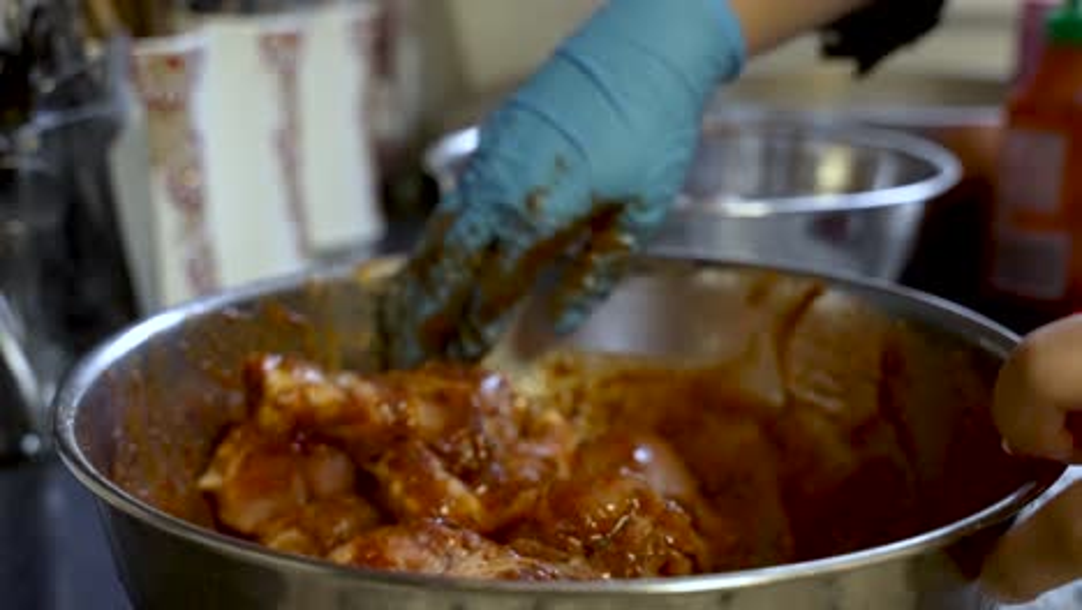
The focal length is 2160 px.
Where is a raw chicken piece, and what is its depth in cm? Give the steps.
Position in the image: (424, 435)
Endpoints: (248, 384), (565, 470)
Apparent size = √((565 - 248)² + (470 - 384)²) = 328 px
True size ≈ 13.7 cm
Distance = focal length × true size / apparent size = 2160 × 13.7 / 328 = 90.2 cm
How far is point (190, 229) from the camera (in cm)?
115.9
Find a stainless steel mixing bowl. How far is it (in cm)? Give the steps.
Position in the image: (791, 190)
Endpoints: (431, 172), (953, 186)
Apparent size = √((953 - 431)² + (186 - 172)²) = 522 px
True size ≈ 30.5 cm
Distance = focal length × true size / apparent size = 2160 × 30.5 / 522 = 126.2 cm
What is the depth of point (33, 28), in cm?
100.5
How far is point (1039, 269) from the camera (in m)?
1.199
